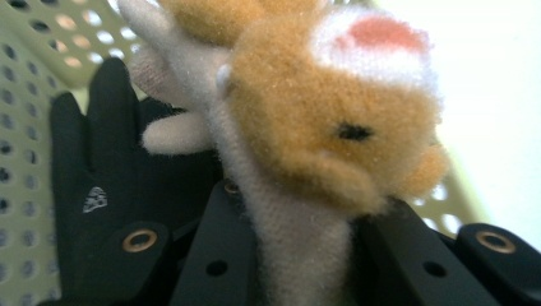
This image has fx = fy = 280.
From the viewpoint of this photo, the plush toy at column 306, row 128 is 64 millimetres away.
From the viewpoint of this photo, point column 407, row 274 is 53 millimetres away.
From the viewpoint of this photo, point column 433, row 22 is 248 millimetres away.
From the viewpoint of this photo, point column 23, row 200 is 143 millimetres away.
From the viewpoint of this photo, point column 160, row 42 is 88 millimetres away.
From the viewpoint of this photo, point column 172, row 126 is 97 millimetres away.
